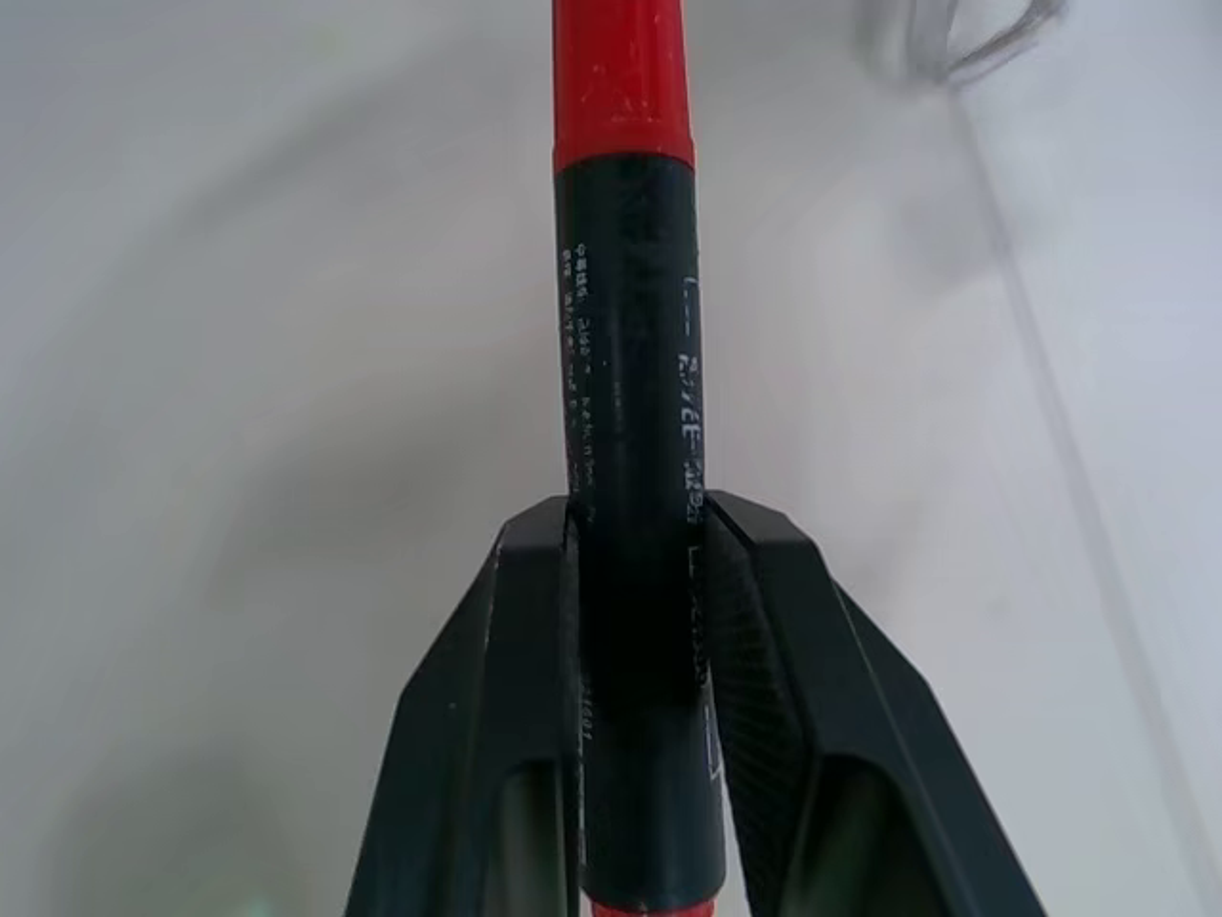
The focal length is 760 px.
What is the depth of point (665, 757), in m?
0.088
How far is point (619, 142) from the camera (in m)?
0.086
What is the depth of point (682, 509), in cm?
8.8
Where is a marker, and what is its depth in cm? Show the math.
Pixel: (625, 153)
Edge pixels: (568, 461), (703, 455)
Size in the image = √((703 − 568)² + (461 − 455)²) = 135 px
Actual size ≈ 1.6 cm
Distance from the camera = focal length × actual size ÷ size in the image = 760 × 1.6 ÷ 135 = 9.0 cm
